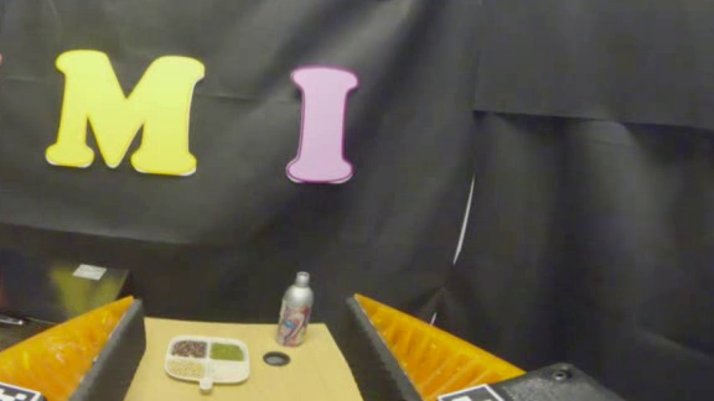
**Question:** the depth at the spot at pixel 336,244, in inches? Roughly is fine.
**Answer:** 40 in

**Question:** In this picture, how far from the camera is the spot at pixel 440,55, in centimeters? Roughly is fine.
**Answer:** 105 cm

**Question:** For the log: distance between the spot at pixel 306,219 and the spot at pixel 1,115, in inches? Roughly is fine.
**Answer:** 32 in

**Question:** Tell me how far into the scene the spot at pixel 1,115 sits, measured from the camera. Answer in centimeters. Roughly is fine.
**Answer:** 63 cm

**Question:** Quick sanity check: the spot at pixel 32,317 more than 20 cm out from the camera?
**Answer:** Yes

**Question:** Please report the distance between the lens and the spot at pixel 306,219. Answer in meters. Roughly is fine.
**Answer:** 0.97 m

